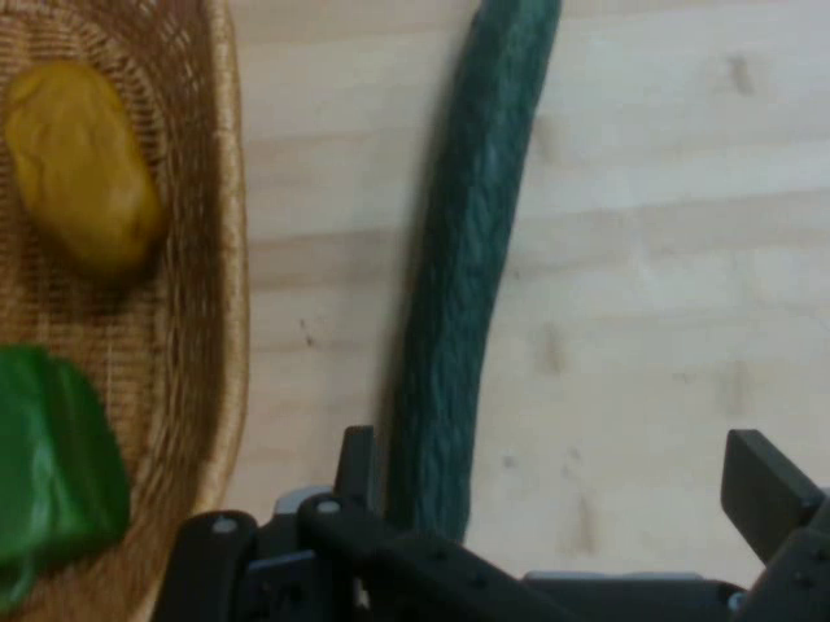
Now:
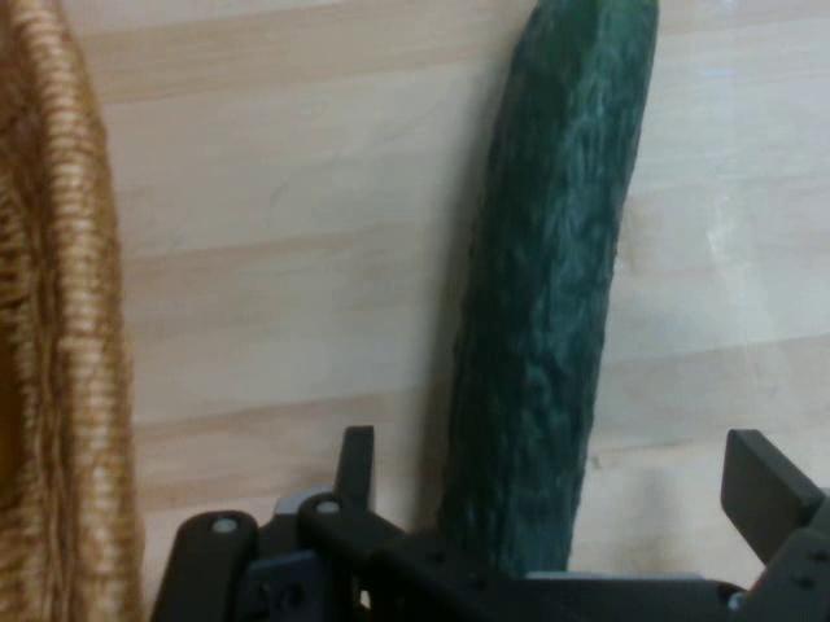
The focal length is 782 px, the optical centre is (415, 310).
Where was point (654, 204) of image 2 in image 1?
[561, 121]
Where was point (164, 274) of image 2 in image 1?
[245, 151]
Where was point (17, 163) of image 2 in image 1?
[158, 77]
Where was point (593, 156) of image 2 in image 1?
[512, 72]
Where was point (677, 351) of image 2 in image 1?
[570, 212]
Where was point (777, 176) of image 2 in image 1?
[641, 108]
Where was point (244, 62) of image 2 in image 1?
[302, 24]
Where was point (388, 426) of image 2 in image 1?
[383, 250]
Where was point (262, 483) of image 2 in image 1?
[302, 280]
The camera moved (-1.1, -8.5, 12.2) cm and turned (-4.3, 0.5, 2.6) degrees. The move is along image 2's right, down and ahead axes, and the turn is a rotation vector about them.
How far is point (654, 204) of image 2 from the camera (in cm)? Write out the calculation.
In image 1: (561, 121)
Lens distortion: small
Corrected for the turn = (561, 121) rotated by (4.3, -0.5, -2.6) degrees = (547, 52)
Parallax in y = 52 - 204 = -152 px
Pixels from centre = 52 - 310 = -258 px
Depth = (focal length * move down - pixels from centre * move ahead) / parallax = (782 * (-8.5) - (-258) * 12.2) / (-152) = (-6647 - (-3147.6)) / (-152) = -3499.4 / (-152) = 23.0 cm
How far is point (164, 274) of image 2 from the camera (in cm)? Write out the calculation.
In image 1: (245, 151)
Lens distortion: small
Corrected for the turn = (245, 151) rotated by (4.3, -0.5, -2.6) degrees = (226, 97)
Parallax in y = 97 - 274 = -177 px
Pixels from centre = 97 - 310 = -213 px
Depth = (focal length * move down - pixels from centre * move ahead) / parallax = (782 * (-8.5) - (-213) * 12.2) / (-177) = (-6647 - (-2598.6)) / (-177) = -4048.4 / (-177) = 22.9 cm
